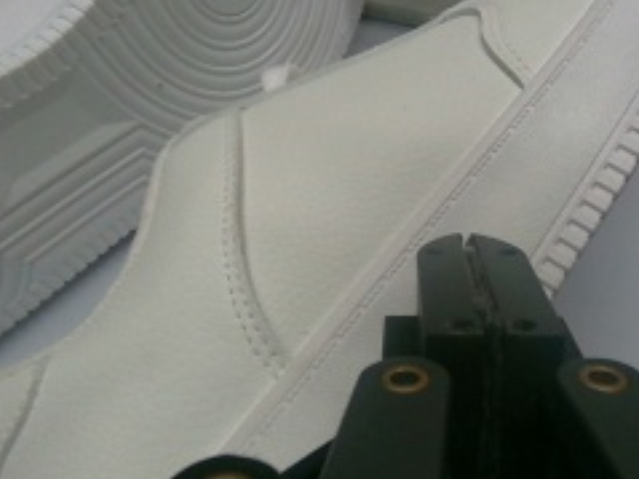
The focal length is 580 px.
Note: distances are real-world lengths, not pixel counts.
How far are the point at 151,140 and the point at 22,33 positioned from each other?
0.053 meters

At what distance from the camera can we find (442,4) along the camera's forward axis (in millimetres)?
321

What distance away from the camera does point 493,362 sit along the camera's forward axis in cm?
7.7

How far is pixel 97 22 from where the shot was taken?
0.205 metres

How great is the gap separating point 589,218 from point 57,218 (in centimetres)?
19.1

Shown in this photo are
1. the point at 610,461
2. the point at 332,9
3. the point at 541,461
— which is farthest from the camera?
the point at 332,9

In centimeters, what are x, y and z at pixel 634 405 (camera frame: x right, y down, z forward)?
(3.5, 1.9, 6.0)

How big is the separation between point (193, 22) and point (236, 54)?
0.023 m

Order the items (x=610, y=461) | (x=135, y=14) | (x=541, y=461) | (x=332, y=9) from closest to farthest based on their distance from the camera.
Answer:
1. (x=610, y=461)
2. (x=541, y=461)
3. (x=135, y=14)
4. (x=332, y=9)

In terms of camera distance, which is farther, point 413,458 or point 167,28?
point 167,28

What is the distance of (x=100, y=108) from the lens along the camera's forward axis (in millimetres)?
219

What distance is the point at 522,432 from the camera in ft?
0.244

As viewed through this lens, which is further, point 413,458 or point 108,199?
point 108,199

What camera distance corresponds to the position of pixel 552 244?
0.109m

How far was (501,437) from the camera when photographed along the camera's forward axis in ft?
0.246

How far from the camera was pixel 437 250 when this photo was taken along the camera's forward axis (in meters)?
0.107

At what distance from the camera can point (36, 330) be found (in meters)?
0.240

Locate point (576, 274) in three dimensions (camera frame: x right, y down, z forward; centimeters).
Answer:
(9.7, 1.3, 20.7)

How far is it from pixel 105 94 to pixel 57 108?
0.053ft

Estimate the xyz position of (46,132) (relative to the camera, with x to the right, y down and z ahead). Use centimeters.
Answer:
(-9.0, -3.6, 21.2)
